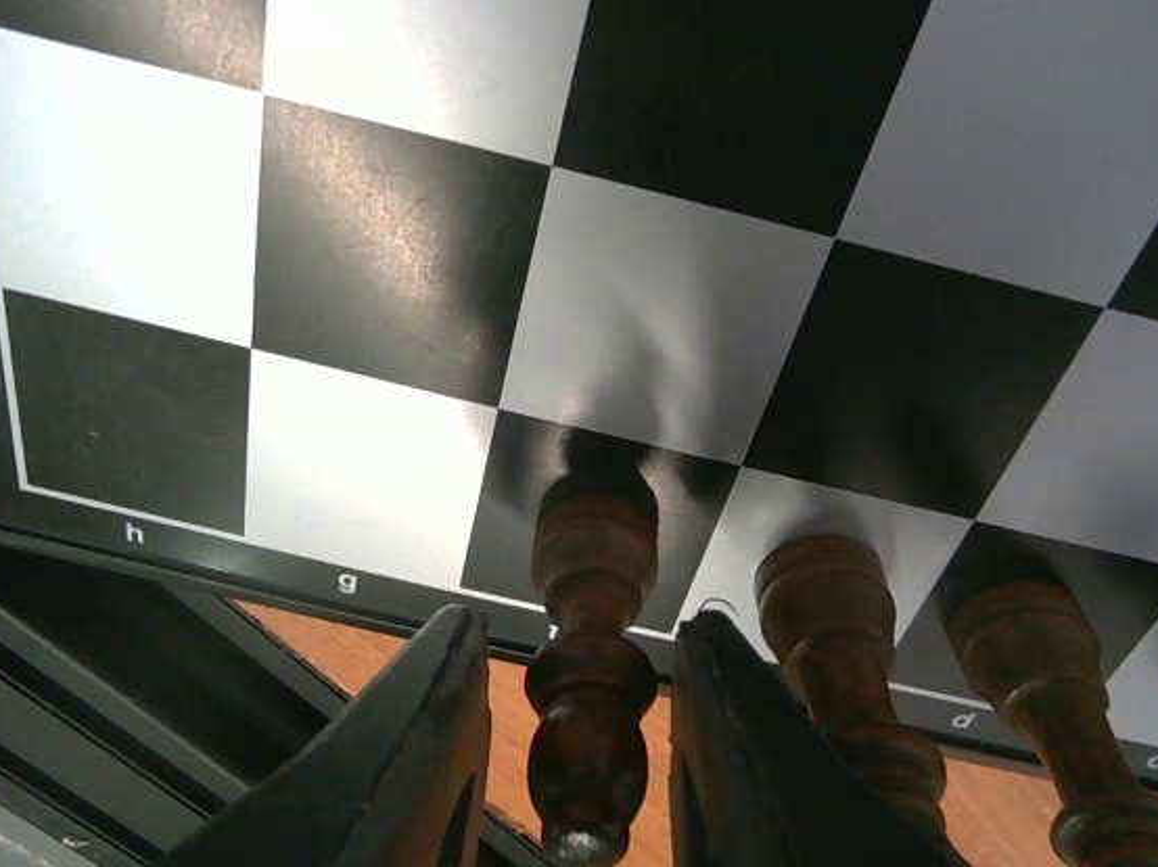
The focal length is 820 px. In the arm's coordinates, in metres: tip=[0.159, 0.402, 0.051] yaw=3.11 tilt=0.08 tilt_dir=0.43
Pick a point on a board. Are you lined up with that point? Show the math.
Board: pixel (362, 203)
Spot straight below the gripper: (589, 654)
Offset right in the image ≈ -0.028 m
Offset up in the image ≈ 0.048 m
Image right, in the arm's axes = (cos(yaw), sin(yaw)) = (cos(3.11), sin(3.11)) = (-1.000, 0.032)
Image up, in the arm's axes = (-sin(yaw), cos(yaw)) = (-0.032, -1.000)
Move = offset right * image right + offset up * image up = -0.028 * (-1.000, 0.032) + 0.048 * (-0.032, -1.000) = (0.026, -0.049) m
Target = tip + move = (0.159, 0.402) + (0.026, -0.049) = (0.185, 0.353) m
Distance to move = sqrt(0.026^2 + (-0.049)^2) = 0.055 m
Lined up (within 0.02 m)? 0.055 >= 0.02, so no
